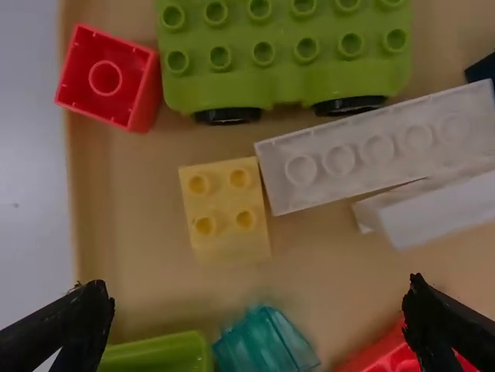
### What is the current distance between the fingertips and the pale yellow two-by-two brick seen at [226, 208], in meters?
approx. 0.039 meters

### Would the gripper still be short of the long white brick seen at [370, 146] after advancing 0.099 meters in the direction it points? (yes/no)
no

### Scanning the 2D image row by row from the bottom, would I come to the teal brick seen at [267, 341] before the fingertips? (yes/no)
yes

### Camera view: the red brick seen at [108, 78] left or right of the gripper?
left

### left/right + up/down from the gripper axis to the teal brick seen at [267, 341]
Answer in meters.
0.006 meters right and 0.053 meters down

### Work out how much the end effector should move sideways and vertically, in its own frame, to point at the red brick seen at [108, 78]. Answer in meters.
0.061 meters left and 0.059 meters up

